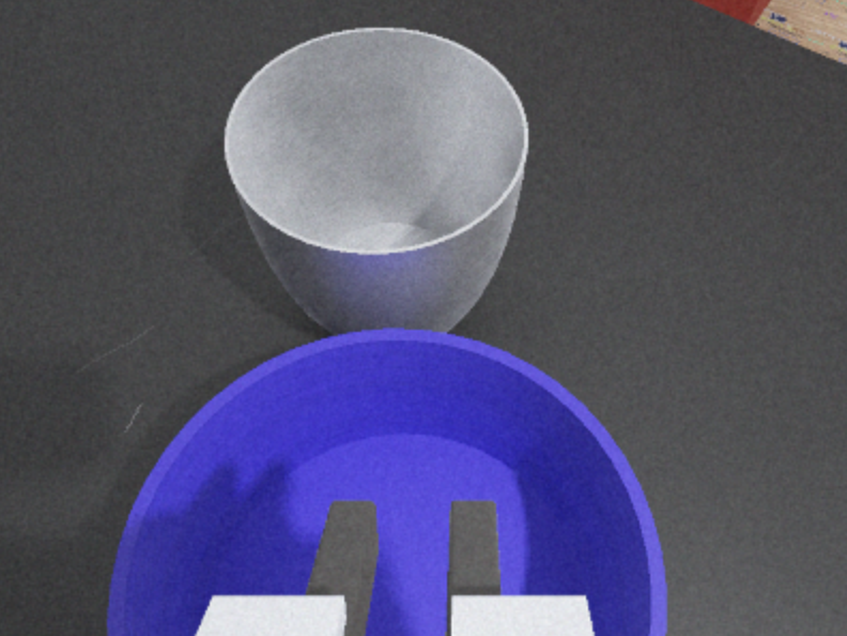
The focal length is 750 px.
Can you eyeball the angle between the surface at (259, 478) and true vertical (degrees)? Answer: 6
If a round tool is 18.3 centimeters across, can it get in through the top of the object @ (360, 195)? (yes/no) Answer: No.
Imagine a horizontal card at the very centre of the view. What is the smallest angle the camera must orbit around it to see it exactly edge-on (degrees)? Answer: 59
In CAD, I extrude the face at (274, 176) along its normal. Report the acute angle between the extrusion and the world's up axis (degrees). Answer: 83
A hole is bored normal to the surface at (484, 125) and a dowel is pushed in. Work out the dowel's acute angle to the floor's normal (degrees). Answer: 87
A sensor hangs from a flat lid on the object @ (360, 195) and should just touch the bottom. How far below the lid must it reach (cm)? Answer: 9.0
